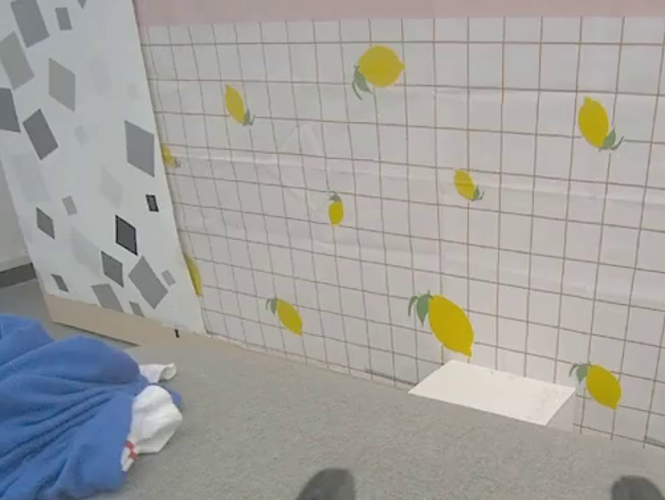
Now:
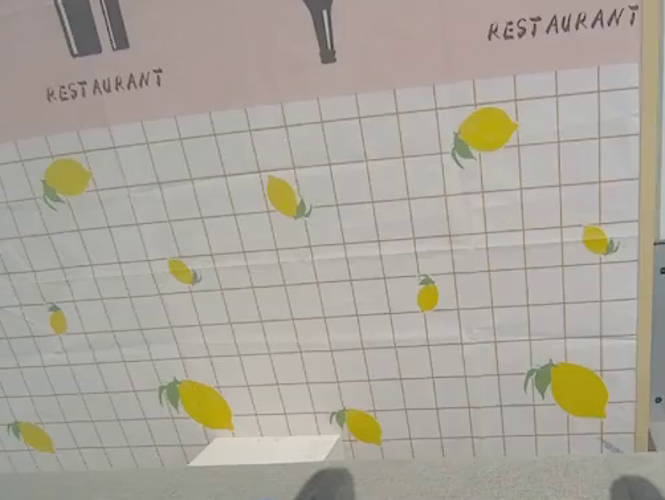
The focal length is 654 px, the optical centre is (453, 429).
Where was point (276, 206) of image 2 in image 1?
[583, 132]
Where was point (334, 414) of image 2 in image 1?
[576, 366]
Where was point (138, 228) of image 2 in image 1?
[434, 132]
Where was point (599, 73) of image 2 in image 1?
out of view
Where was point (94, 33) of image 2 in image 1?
out of view
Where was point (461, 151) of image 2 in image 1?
out of view
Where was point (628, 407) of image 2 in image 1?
out of view
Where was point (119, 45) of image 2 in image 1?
out of view
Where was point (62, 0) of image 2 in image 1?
out of view
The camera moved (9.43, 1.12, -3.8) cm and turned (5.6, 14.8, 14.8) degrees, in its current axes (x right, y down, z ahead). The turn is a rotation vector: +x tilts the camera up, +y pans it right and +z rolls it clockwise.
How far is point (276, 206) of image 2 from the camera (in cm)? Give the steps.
In image 1: (583, 132)
Lens distortion: small
Corrected for the turn = (583, 132) rotated by (-5.6, -14.8, -14.8) degrees = (344, 206)
Parallax in x = 344 - 276 = 68 px
Pixels from centre = 344 - 453 = -109 px
Depth = (focal length × move right - pixels from centre × move ahead) / parallax = (654 × 9.43 - (-109) × (-3.8)) / 68 = (6167.22 - 414.2) / 68 = 5753.02 / 68 = 84.6 cm
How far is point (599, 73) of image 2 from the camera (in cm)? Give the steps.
In image 1: out of view, so can't triangulate
Depth ≈ 71.0 cm
